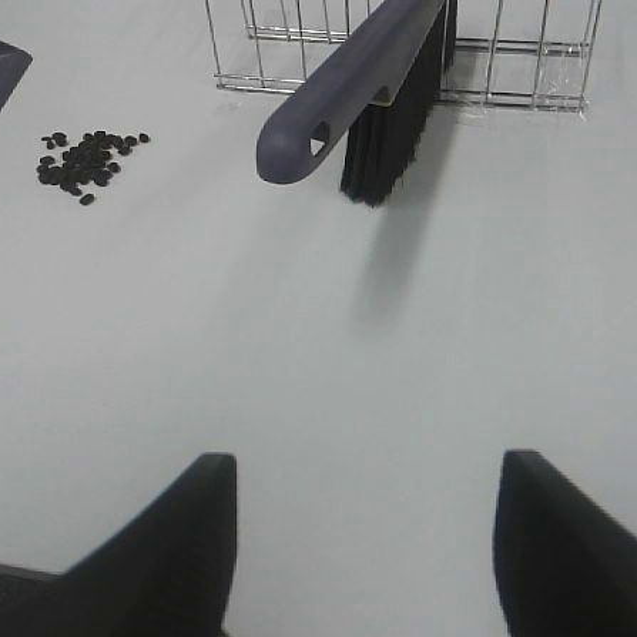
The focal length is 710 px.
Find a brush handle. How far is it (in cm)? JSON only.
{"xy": [366, 70], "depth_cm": 36.9}
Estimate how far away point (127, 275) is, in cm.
46.8
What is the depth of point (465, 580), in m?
0.340
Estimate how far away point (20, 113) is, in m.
0.582
